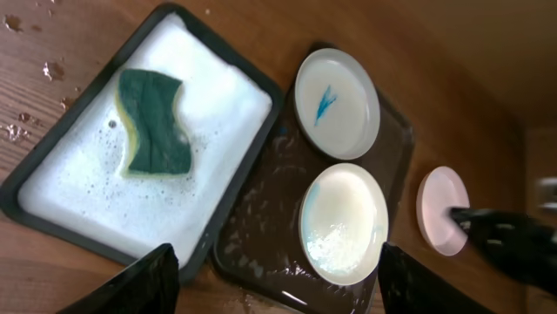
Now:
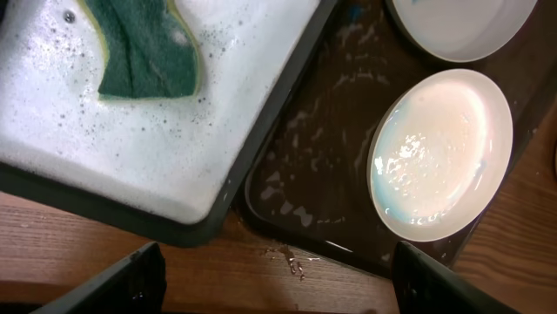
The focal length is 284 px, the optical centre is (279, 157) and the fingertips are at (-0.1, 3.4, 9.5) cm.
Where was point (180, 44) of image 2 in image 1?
[183, 142]
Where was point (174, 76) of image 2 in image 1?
[177, 161]
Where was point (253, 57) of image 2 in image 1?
[223, 153]
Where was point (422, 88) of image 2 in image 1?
[326, 175]
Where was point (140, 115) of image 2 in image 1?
[146, 187]
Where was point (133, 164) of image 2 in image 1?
[136, 222]
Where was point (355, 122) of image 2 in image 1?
[287, 196]
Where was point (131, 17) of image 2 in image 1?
[156, 126]
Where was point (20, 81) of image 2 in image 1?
[70, 161]
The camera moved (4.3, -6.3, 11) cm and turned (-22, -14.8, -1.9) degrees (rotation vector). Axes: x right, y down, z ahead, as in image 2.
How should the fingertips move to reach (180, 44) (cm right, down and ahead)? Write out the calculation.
Match in image 1: (183, 142)
Lens distortion: small
With the camera's turn undone = (183, 142) rotated by (22, 14.8, 1.9) degrees = (258, 26)
Shift in x = 258 - 180 = 78 px
Pixels from centre = 258 - 279 = -21 px
Depth = (focal length * move right - pixels from centre * move ahead) / shift = (284 * 4.3 - (-21) * 11) / 78 = (1221.2 - (-231)) / 78 = 1452.2 / 78 = 18.6 cm
Right of the camera ≈ -6.6 cm
Down from the camera ≈ -7.5 cm
Offset = (right, down, depth) - fingertips = (-6.6, -7.5, 18.6) - (-0.1, 3.4, 9.5) = (-6.5, -10.9, 9.1) cm
Between the fingers? no
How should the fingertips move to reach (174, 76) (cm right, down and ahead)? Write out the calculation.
Match in image 1: (177, 161)
Lens distortion: small
With the camera's turn undone = (177, 161) rotated by (22, 14.8, 1.9) degrees = (253, 47)
Shift in x = 253 - 174 = 79 px
Pixels from centre = 253 - 279 = -26 px
Depth = (focal length * move right - pixels from centre * move ahead) / shift = (284 * 4.3 - (-26) * 11) / 79 = (1221.2 - (-286)) / 79 = 1507.2 / 79 = 19.1 cm
Right of the camera = (x - centre x) * depth / focal length = (174 - 279) * 19.1 / 284 = -7.1 cm
Down from the camera = (y - centre y) * depth / focal length = (76 - 157) * 19.1 / 284 = -5.4 cm
Offset = (right, down, depth) - fingertips = (-7.1, -5.4, 19.1) - (-0.1, 3.4, 9.5) = (-7.0, -8.8, 9.6) cm
Between the fingers? no
